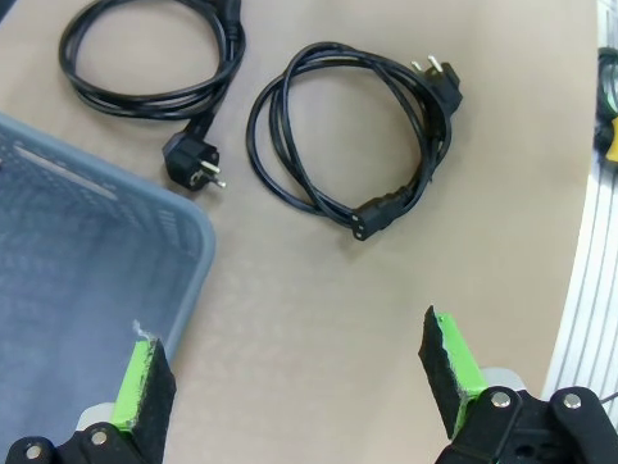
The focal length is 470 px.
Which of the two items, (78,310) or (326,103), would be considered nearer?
(78,310)

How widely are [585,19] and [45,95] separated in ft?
1.985

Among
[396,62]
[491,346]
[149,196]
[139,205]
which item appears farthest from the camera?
[396,62]

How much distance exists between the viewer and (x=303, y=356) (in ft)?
1.127

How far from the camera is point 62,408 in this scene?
304mm

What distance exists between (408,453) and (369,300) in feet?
0.430

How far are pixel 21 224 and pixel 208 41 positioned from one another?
22.0 centimetres

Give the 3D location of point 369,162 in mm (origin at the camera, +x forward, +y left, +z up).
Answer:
(380, -50, 58)

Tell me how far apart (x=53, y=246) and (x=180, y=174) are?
0.386 feet

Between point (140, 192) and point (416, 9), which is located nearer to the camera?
point (140, 192)

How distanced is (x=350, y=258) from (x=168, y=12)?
27.0 cm

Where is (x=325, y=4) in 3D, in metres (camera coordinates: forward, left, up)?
(0.401, -0.015, 0.213)

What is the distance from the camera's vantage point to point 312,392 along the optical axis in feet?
1.115

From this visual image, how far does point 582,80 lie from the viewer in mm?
445

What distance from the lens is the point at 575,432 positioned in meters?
0.080

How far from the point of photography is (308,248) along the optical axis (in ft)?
1.177

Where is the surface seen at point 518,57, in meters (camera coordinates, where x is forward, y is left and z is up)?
(0.431, -0.221, 0.183)

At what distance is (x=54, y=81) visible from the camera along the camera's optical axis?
1.136 ft

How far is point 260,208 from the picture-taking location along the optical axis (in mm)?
358

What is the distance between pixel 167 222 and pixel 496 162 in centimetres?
29.7

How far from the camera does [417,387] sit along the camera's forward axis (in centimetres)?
35.4

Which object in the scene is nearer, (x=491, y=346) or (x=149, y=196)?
(x=149, y=196)

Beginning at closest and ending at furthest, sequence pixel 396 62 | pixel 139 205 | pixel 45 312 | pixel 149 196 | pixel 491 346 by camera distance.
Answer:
pixel 149 196, pixel 139 205, pixel 45 312, pixel 491 346, pixel 396 62
